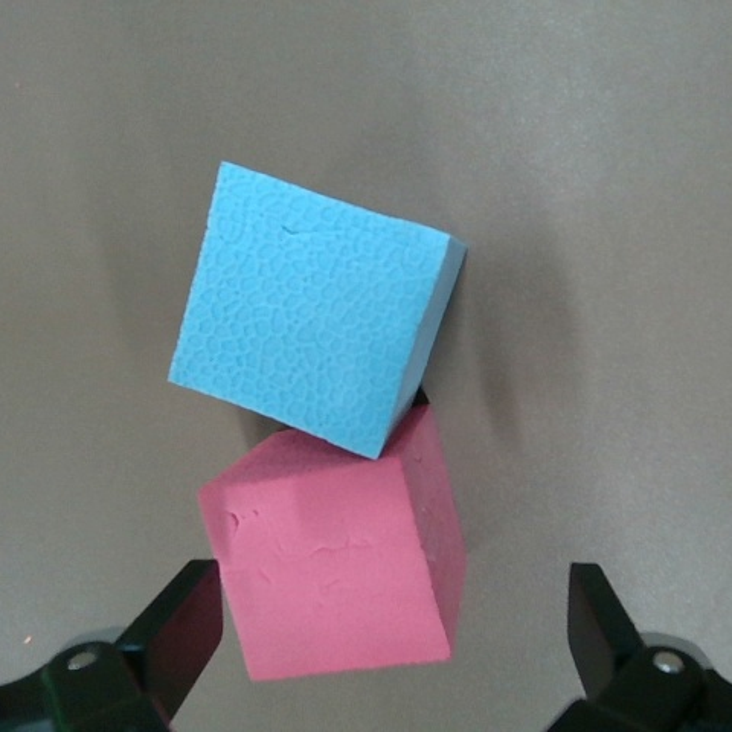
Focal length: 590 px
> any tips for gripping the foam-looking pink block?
Squeeze gently to avoid denting it.
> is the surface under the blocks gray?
Yes, it's gray.
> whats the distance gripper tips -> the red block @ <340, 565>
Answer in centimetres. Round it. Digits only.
2
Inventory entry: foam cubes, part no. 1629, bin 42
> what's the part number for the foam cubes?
Part no. 1629
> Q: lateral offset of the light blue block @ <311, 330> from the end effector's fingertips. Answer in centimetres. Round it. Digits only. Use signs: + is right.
-2
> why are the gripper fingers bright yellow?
They aren't yellow, the gripper fingers are black.
